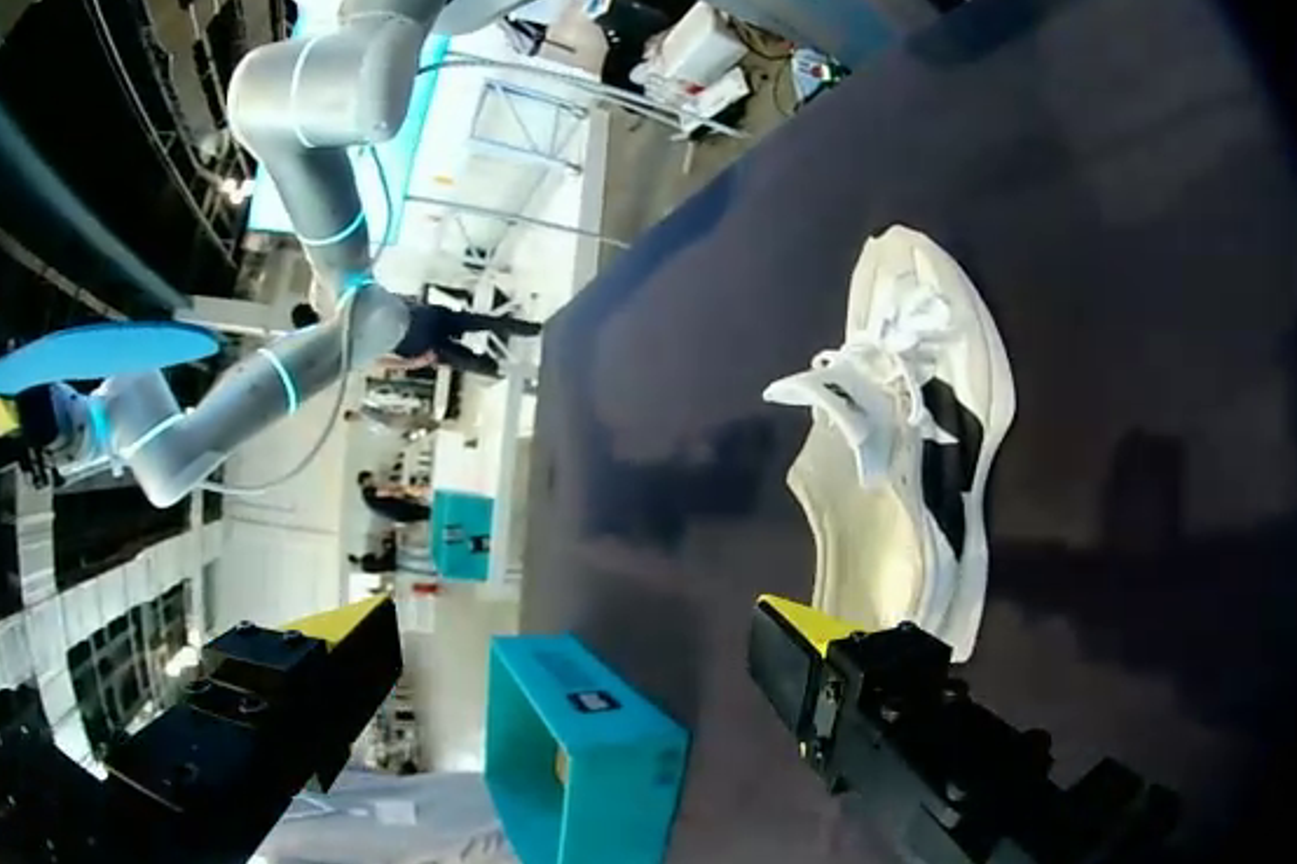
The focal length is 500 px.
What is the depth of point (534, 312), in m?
3.562
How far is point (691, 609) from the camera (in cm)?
49.5
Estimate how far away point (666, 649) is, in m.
0.522
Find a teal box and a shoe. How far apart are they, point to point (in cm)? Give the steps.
Teal box: pixel (460, 516), depth ≈ 160.0 cm
Shoe: pixel (914, 399), depth ≈ 20.6 cm
Gap in the image plane ≈ 65.9 cm
Depth gap = 160.0 - 20.6 = 139.4 cm
Total distance = sqrt(gap in the image plane^2 + depth gap^2) = sqrt(65.9^2 + 139.4^2) = 154.2 cm
